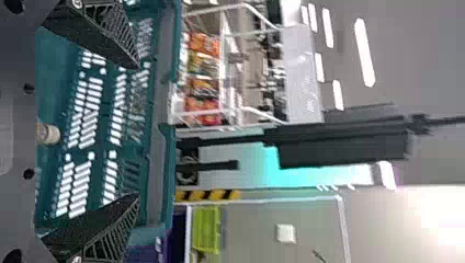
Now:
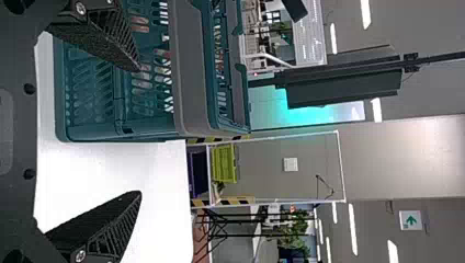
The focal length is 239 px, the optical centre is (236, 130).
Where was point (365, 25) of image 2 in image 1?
[368, 84]
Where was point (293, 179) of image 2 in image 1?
[286, 252]
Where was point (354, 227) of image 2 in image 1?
out of view
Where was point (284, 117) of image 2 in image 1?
[277, 178]
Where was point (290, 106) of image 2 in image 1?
[281, 166]
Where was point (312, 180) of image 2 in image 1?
[309, 257]
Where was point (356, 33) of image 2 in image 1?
[359, 91]
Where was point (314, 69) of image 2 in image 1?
[308, 127]
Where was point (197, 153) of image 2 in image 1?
[178, 215]
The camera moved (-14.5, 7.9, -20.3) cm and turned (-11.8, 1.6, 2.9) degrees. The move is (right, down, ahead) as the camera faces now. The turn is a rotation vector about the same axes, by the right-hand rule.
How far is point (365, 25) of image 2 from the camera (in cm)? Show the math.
In image 1: (368, 84)
Lens distortion: small
Without the rotation = (368, 84) rotated by (11.8, -1.6, -2.9) degrees = (364, 24)
Disparity in x = 364 - 365 = -1 px, too small to triangulate
Depth ≈ 407.2 cm
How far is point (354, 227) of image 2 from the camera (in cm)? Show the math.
In image 1: out of view, so can't triangulate
Depth ≈ 485.1 cm
